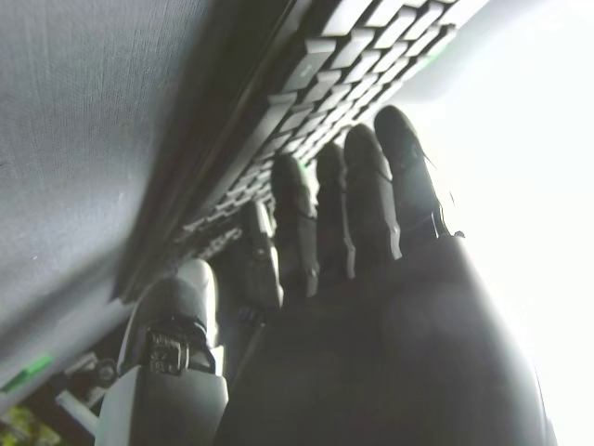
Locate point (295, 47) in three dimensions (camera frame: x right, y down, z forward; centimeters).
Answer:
(-0.7, -5.7, 9.2)

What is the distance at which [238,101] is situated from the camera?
10.5 cm

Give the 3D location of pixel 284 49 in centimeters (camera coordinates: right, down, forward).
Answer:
(-1.0, -5.7, 9.2)

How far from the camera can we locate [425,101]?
41.3cm

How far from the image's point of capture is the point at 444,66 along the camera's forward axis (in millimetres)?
377

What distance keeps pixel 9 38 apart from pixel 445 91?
1.430 feet

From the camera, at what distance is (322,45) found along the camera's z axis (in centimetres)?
9.6

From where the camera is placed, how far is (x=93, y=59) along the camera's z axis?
6.7 cm

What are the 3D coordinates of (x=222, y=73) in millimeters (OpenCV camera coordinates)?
(-31, -54, 101)

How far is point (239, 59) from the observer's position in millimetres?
94

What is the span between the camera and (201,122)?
0.392ft

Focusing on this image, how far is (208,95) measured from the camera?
110mm

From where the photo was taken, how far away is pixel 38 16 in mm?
51
